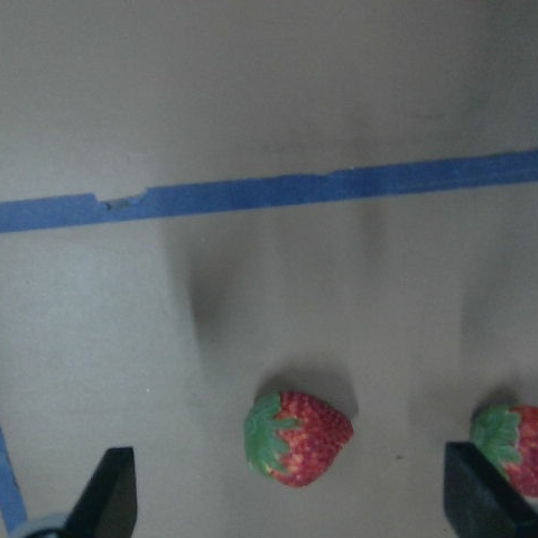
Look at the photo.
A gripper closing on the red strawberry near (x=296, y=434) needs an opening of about 32 mm.
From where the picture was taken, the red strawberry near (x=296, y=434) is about 167 mm away.
